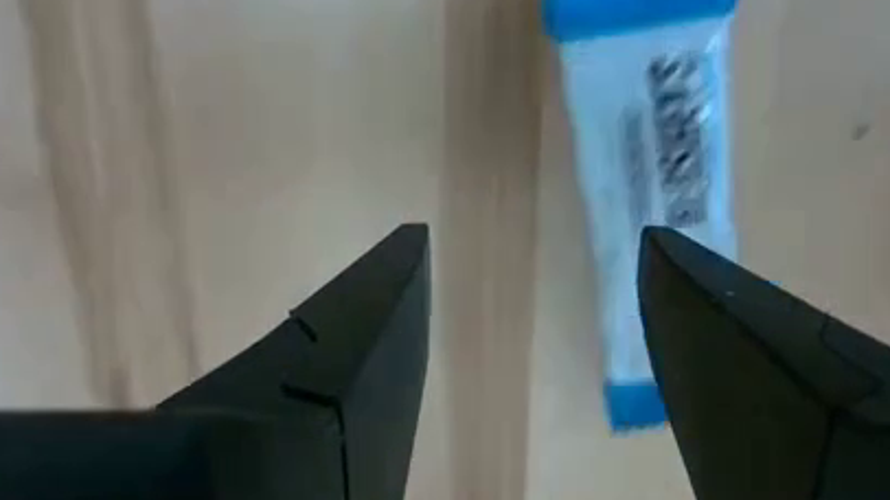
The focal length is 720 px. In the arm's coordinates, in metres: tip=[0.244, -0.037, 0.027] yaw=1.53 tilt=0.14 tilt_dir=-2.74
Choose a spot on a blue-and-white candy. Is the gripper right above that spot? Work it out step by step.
Blue-and-white candy: pixel (652, 172)
Going straight down, the gripper lands at: (548, 201)
Error right in the image ≈ 0.018 m
Error up in the image ≈ 0.011 m
Image right, in the arm's axes = (cos(yaw), sin(yaw)) = (cos(1.53), sin(1.53)) = (0.041, 0.999)
Image up, in the arm's axes = (-sin(yaw), cos(yaw)) = (-0.999, 0.041)
Move = error right * image right + error up * image up = 0.018 * (0.041, 0.999) + 0.011 * (-0.999, 0.041) = (-0.010, 0.018) m
Target = tip + move = (0.244, -0.037) + (-0.010, 0.018) = (0.234, -0.019) m
Length of the move = sqrt((-0.010)^2 + 0.018^2) = 0.021 m
Lined up (within 0.02 m)? 0.021 >= 0.02, so no
